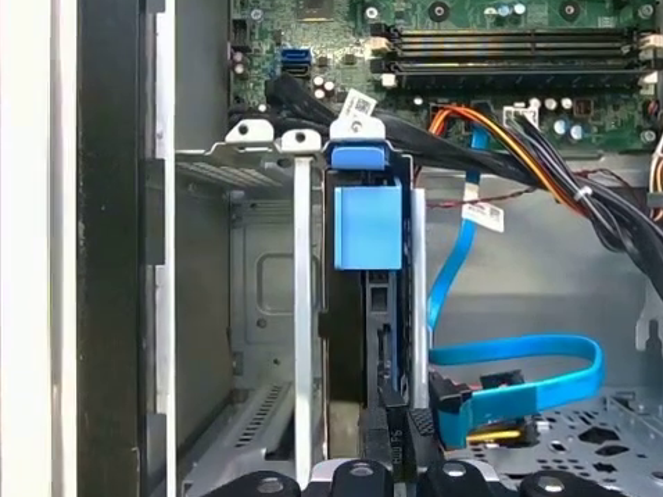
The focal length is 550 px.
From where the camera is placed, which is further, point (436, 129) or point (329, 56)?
point (329, 56)

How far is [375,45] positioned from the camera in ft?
0.96

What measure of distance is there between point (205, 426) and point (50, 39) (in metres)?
0.26

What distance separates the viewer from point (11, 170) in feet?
1.14

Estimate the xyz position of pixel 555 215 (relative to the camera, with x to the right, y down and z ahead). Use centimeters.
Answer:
(13.6, -2.0, 32.4)

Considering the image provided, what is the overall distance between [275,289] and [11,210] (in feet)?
0.56

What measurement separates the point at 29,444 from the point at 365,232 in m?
0.29

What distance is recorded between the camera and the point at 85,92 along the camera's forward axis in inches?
6.34

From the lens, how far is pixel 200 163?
0.20m

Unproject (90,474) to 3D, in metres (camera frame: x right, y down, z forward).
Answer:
(-0.069, 0.065, 0.164)

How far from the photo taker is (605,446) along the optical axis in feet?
0.86

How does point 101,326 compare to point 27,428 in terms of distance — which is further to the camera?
point 27,428

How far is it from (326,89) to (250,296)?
129 millimetres

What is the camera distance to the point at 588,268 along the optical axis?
0.32m

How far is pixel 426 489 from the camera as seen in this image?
0.11 meters

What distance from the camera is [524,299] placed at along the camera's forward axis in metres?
0.33

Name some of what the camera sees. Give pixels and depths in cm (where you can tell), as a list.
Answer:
- blue flat cable [519,383]
- disk [366,231]: 17.3 cm

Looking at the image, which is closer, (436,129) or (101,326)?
(101,326)
